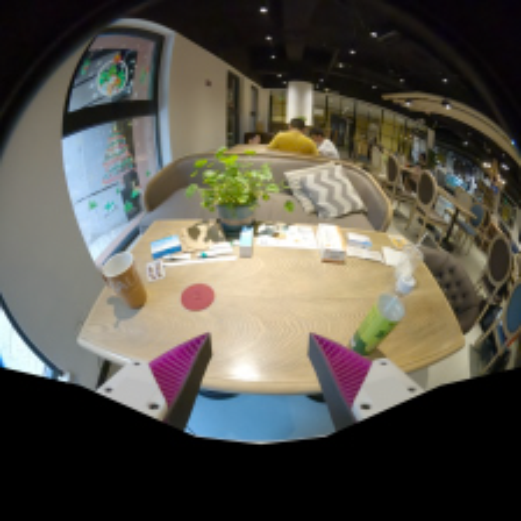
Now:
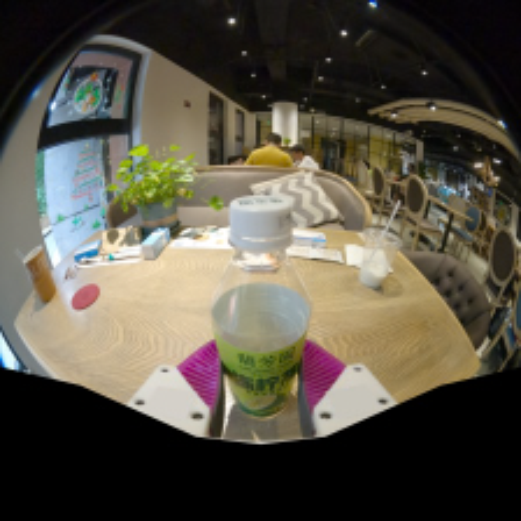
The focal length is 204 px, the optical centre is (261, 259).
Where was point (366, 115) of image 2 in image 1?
[380, 99]
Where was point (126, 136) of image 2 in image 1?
[153, 117]
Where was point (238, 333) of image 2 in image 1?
[399, 315]
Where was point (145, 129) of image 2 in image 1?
[172, 109]
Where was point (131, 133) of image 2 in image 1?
[158, 114]
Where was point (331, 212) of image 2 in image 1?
[357, 204]
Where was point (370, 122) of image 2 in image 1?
[384, 105]
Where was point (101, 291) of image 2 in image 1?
[214, 290]
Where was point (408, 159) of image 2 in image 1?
[418, 144]
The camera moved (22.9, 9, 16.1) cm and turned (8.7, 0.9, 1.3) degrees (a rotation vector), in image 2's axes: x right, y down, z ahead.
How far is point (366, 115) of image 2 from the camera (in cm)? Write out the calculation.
Same point in image 1: (380, 99)
Lens distortion: too large to triangulate
Depth by eye ≈ 434.3 cm
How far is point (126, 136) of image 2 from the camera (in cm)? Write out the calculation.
Same point in image 1: (153, 117)
Lens distortion: too large to triangulate
Depth by eye ≈ 131.3 cm
